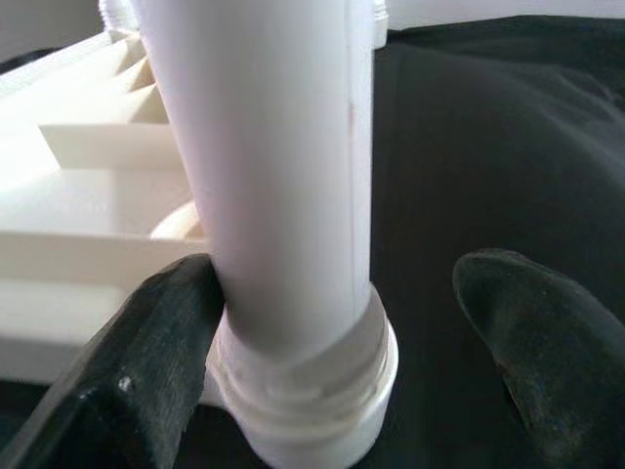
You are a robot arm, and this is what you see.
Quick one: the surface at (369, 304) or the surface at (518, 378), which is farther out from the camera? As for the surface at (518, 378) and the surface at (369, 304), the farther away is the surface at (369, 304).
Let me know whether the surface at (244, 425) is farther from the camera than 4 cm. Return a boolean. True
Along the viewing direction, how far away is the surface at (559, 384) in cm? The surface at (559, 384) is at a depth of 6.6 cm.
